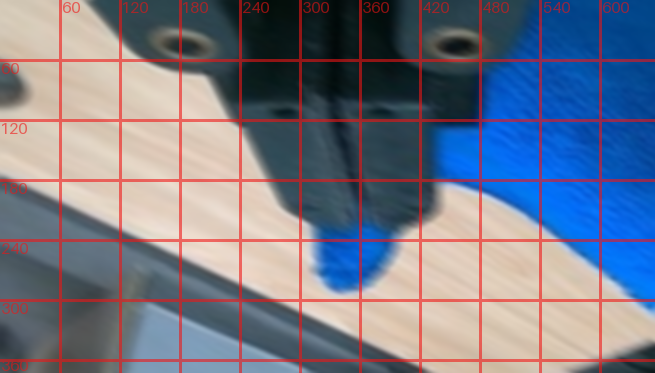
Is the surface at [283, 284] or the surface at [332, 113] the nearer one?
The surface at [332, 113]

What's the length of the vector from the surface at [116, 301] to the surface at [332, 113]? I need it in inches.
70.6 inches

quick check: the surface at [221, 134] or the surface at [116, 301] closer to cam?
The surface at [221, 134]

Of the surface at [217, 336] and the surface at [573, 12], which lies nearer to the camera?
The surface at [573, 12]

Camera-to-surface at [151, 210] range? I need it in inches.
22.6 inches

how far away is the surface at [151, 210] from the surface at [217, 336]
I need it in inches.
51.8 inches

